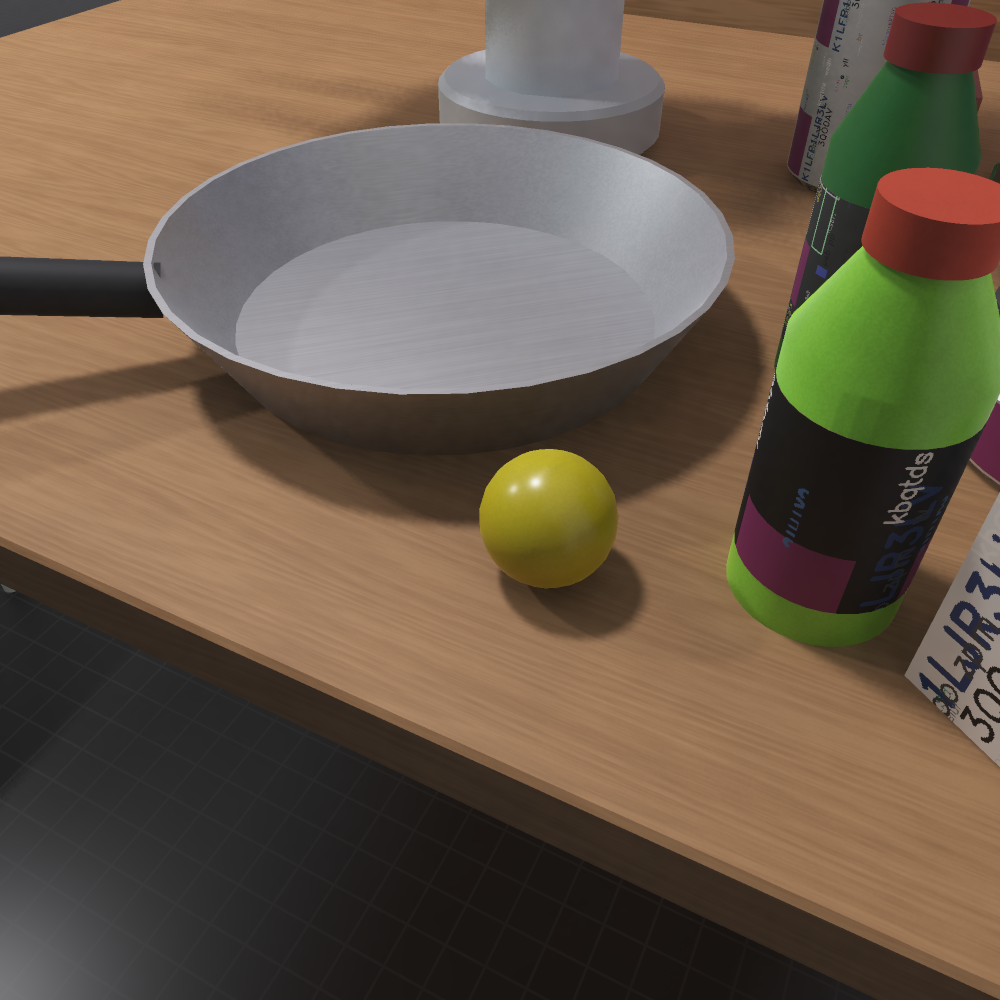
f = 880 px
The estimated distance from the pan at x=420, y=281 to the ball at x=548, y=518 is twenty-one centimetres.
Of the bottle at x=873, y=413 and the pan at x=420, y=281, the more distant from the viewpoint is the pan.
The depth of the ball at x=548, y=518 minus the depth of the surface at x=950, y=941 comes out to five centimetres.
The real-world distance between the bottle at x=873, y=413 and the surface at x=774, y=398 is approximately three centimetres.
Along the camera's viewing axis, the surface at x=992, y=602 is twenty-two centimetres out.
